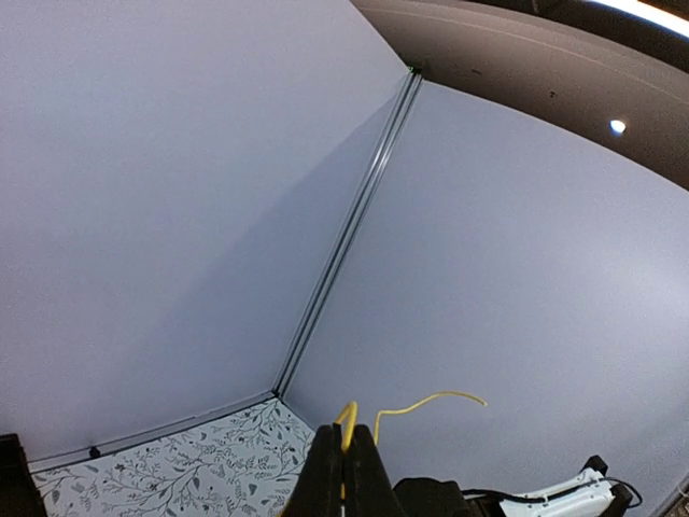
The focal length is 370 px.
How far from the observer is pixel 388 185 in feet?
2.880

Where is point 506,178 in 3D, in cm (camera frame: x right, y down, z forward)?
(35.6, -16.2, 72.6)

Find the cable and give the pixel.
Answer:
(349, 424)

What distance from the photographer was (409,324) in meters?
0.837

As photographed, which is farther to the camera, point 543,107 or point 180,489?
point 543,107

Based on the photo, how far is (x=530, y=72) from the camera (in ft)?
7.641

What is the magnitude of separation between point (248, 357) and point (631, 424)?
897 millimetres

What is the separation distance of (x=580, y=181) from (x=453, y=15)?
6.865 ft

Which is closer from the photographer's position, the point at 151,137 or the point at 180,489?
the point at 151,137

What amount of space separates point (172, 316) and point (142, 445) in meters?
0.306

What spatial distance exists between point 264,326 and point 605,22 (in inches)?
96.88

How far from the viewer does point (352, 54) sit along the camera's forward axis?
2.095 feet

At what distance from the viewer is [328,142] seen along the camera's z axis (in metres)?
0.715

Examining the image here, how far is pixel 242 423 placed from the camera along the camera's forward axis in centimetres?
81.6

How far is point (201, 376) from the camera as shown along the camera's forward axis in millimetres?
739

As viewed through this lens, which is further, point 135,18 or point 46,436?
point 46,436

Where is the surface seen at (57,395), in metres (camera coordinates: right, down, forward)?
(-0.475, 0.238, 0.456)

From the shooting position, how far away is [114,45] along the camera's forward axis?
32.5 centimetres
